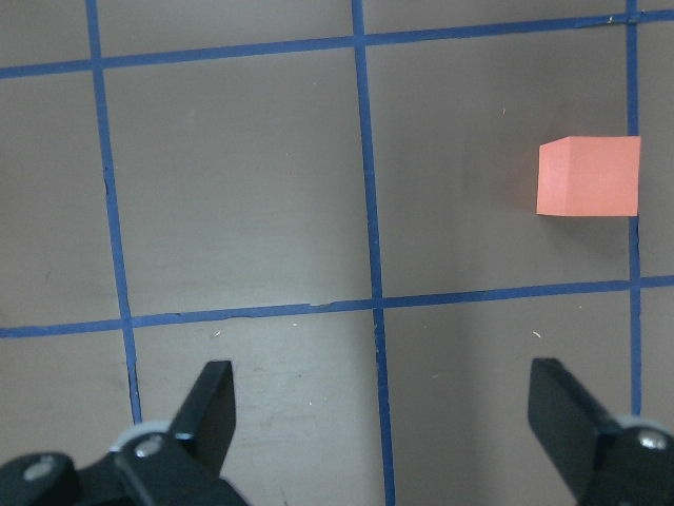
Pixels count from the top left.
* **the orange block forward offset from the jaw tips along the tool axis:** 0.256 m
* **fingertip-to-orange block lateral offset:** 0.178 m right
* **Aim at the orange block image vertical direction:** Up
